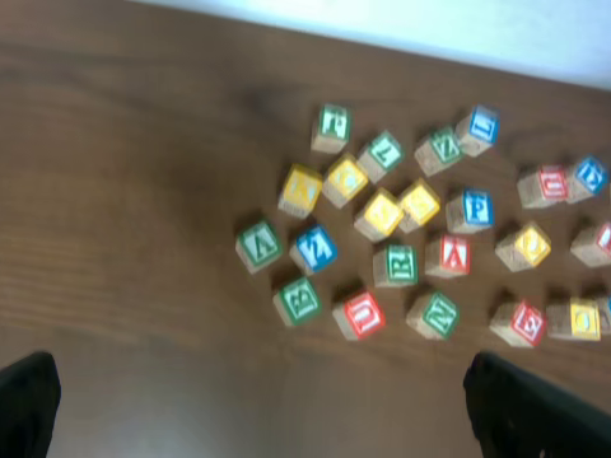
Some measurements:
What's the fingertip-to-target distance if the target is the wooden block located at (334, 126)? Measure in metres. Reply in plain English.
The Euclidean distance from the gripper fingertips to the wooden block located at (334, 126) is 0.343 metres.

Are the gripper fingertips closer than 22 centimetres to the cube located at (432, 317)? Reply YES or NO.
NO

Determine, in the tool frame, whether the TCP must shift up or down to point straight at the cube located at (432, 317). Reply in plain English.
In the gripper's frame, pointing straight at the cube located at (432, 317) requires the gripper to move down.

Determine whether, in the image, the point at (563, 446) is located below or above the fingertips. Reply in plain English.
The point at (563, 446) appears below the fingertips in the image.

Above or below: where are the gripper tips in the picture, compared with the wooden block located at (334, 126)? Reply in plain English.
The gripper tips appear below the wooden block located at (334, 126) in the picture.

